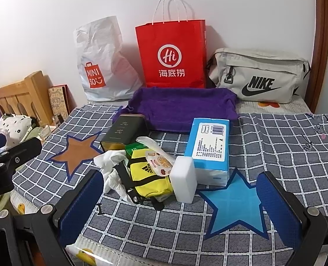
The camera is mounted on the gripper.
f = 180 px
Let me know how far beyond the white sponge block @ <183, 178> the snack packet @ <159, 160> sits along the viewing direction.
About 6.4 cm
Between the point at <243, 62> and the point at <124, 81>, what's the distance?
About 43.1 cm
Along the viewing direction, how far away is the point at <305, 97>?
About 62.6 cm
